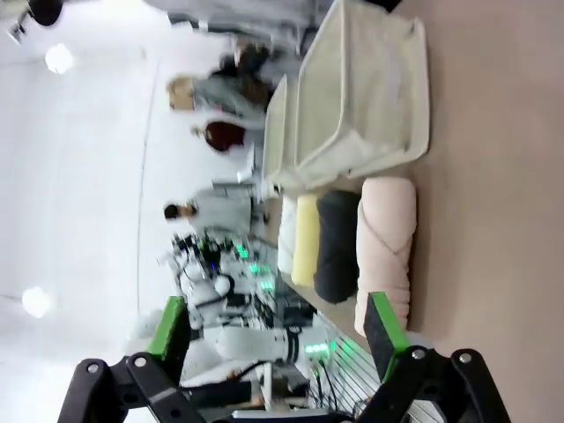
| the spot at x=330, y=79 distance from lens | 0.64 m |
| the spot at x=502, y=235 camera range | 0.26 m |
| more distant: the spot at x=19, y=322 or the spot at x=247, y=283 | the spot at x=19, y=322 |
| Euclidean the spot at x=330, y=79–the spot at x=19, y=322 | 5.22 m |
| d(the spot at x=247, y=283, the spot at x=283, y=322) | 0.37 m |
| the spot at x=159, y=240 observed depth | 4.35 m |
